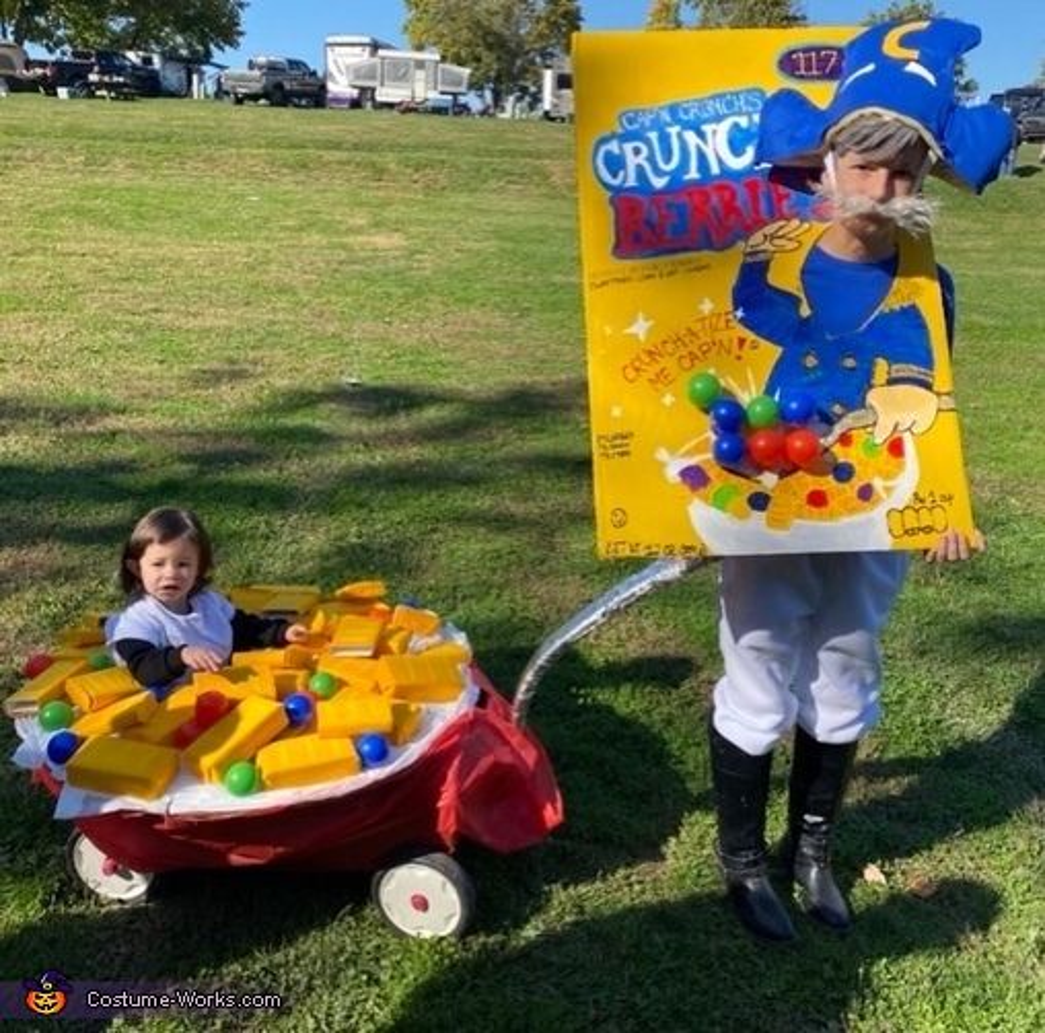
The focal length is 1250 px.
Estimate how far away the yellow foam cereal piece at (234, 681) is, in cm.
276.7
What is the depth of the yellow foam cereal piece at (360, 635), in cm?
302.0
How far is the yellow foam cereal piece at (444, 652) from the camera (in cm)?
293.6
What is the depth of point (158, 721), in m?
2.596
